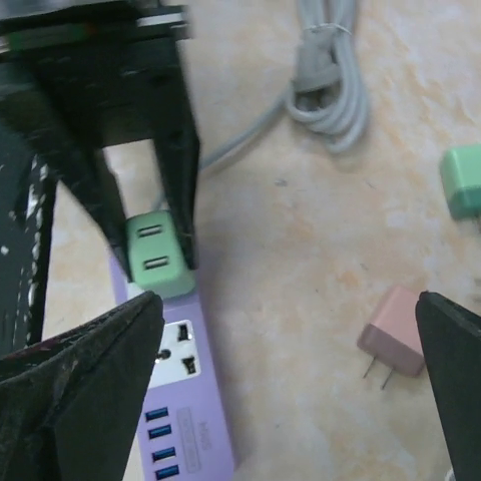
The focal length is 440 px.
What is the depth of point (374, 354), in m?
0.268
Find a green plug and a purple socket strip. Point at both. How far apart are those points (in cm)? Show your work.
Green plug: at (163, 276), depth ≈ 21.9 cm
Purple socket strip: at (192, 451), depth ≈ 24.0 cm
Difference in the image plane ≈ 10.0 cm
Depth difference = 24.0 - 21.9 = 2.1 cm
Distance = sqrt(difference in the image plane^2 + depth difference^2) = sqrt(10.0^2 + 2.1^2) = 10.2 cm
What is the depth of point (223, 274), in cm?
29.8
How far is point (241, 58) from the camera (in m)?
0.343
